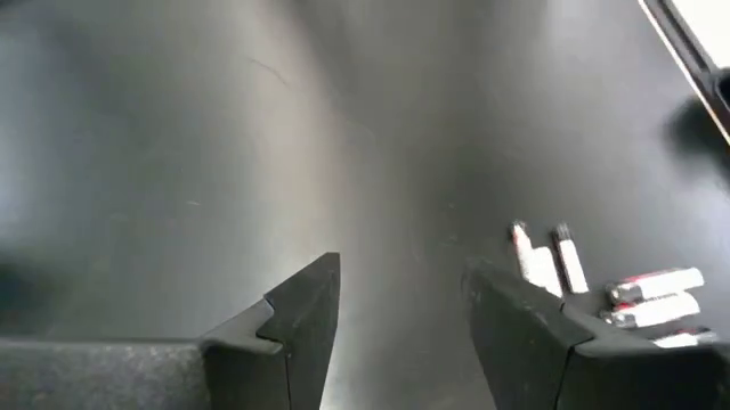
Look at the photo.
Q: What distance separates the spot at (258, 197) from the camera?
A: Somewhere near 25.1cm.
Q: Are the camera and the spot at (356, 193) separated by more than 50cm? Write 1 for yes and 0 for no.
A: 0
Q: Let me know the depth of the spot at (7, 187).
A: Close to 27.2cm.
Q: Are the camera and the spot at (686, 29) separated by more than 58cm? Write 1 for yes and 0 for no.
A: 0
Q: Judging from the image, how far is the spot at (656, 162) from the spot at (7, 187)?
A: Best guess: 45.6cm.
